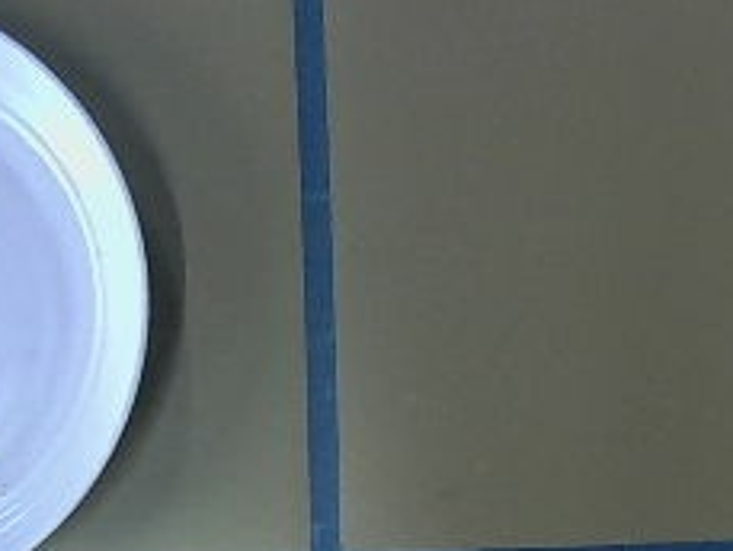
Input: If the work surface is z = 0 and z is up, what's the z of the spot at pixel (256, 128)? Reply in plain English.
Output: Its height is 0.0 inches.
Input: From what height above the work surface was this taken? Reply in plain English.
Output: It's 19.1 inches up.
